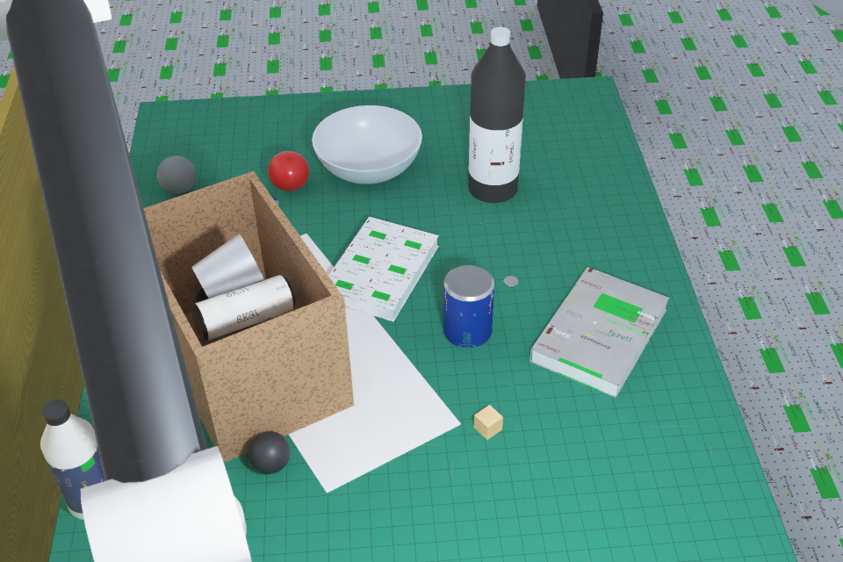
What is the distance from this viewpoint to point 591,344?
1.502m

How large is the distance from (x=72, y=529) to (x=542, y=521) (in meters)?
0.609

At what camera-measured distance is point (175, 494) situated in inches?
24.55

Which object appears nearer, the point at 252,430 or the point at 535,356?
the point at 252,430

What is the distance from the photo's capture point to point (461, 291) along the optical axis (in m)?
1.469

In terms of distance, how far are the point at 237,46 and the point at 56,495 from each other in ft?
7.558

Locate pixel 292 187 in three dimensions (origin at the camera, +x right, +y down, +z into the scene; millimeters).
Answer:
(-224, -163, 1777)

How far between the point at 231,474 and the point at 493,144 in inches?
27.08

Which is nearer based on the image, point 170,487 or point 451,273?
point 170,487

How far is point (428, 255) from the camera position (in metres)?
1.664

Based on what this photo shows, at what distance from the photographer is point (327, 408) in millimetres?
1434

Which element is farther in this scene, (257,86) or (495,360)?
(257,86)

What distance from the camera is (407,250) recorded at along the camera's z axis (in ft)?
5.428

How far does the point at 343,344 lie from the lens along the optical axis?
136.4 cm

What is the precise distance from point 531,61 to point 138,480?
328.3 cm

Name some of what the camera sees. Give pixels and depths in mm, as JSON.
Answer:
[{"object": "book", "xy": [383, 267], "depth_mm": 1627}, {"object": "bottle", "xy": [496, 121], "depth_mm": 1655}]

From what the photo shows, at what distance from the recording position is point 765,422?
8.377 ft

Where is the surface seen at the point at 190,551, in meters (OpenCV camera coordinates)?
(-0.140, 0.164, 0.619)
